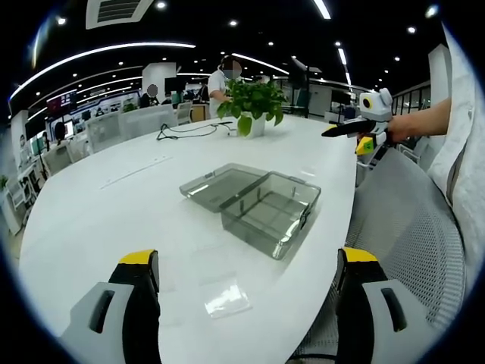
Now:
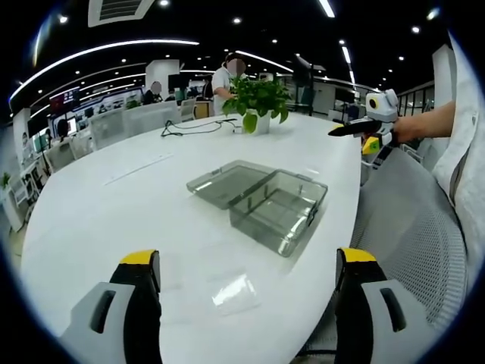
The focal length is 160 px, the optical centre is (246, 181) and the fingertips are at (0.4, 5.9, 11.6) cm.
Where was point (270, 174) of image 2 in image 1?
[263, 177]
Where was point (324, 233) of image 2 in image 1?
[317, 236]
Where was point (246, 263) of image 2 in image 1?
[238, 266]
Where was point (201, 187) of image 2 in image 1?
[196, 191]
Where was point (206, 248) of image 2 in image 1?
[199, 251]
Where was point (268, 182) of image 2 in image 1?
[261, 184]
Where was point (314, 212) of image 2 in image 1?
[307, 215]
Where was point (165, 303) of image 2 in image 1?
[163, 303]
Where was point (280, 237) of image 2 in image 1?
[273, 241]
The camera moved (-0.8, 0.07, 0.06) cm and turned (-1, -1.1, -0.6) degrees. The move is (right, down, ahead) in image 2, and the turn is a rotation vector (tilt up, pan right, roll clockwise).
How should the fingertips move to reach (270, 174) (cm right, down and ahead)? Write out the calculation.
Match in image 1: (263, 177)
Lens distortion: small
Without the rotation = (263, 177) rotated by (1, 1.1, 0.6) degrees = (266, 174)
Shift in x = 266 - 270 = -4 px, too small to triangulate
Estimated depth ≈ 32.0 cm
Right of the camera ≈ 5.0 cm
Down from the camera ≈ -1.3 cm
From the fingertips = (right, down, depth) - fingertips = (5.0, -1.3, 32.0) - (0.4, 5.9, 11.6) = (4.6, -7.2, 20.4) cm
Between the fingers? no
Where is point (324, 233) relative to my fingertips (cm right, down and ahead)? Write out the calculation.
Match in image 1: (317, 236)
Lens distortion: too large to triangulate
Estimated depth ≈ 23.7 cm
Right of the camera ≈ 13.3 cm
Down from the camera ≈ 8.9 cm
From the fingertips = (right, down, depth) - fingertips = (13.3, 8.9, 23.7) - (0.4, 5.9, 11.6) = (12.9, 3.0, 12.1) cm
Between the fingers? no
